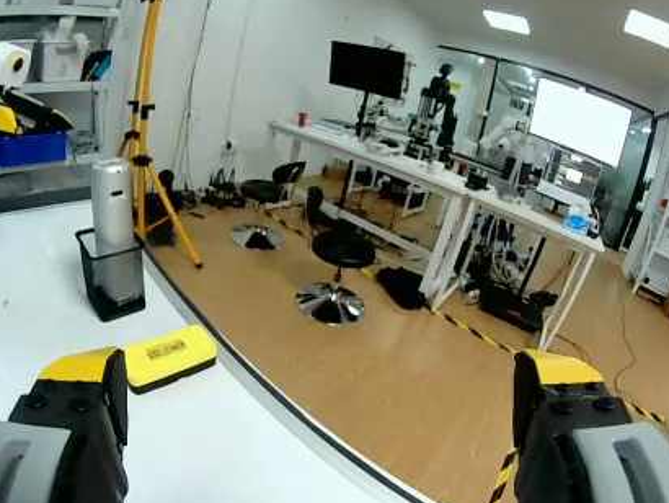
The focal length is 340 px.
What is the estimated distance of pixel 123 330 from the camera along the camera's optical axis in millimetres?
364

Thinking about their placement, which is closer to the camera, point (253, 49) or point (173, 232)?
point (173, 232)

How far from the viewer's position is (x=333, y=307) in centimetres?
181.6

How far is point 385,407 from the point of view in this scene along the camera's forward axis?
130.3cm

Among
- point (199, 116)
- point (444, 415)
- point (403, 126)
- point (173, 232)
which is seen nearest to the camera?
point (444, 415)

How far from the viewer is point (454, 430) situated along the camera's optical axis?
48.09 inches

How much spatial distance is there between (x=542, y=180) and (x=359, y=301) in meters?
1.305

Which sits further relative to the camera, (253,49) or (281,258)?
(253,49)

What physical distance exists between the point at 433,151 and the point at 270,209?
1.525 meters

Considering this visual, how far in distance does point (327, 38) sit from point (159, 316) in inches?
144.19

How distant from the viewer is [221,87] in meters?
2.554

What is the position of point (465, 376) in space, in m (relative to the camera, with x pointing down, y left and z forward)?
(0.625, -0.640, 1.528)

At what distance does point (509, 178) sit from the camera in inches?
98.09

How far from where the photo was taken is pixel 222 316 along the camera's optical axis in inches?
62.46

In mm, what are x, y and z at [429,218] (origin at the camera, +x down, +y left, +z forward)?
(-342, -1021, 3571)

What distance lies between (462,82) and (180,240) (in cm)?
510.7

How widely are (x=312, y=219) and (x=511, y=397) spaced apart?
1339mm

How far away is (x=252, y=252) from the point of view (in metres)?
2.184

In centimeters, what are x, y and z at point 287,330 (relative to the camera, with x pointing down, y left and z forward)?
(38.2, 21.9, 161.2)

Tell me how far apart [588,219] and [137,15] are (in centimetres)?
310.3

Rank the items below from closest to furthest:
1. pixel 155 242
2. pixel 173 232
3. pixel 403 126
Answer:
pixel 155 242 → pixel 173 232 → pixel 403 126

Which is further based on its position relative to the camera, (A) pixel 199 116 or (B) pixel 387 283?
(A) pixel 199 116

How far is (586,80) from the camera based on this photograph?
415.6cm
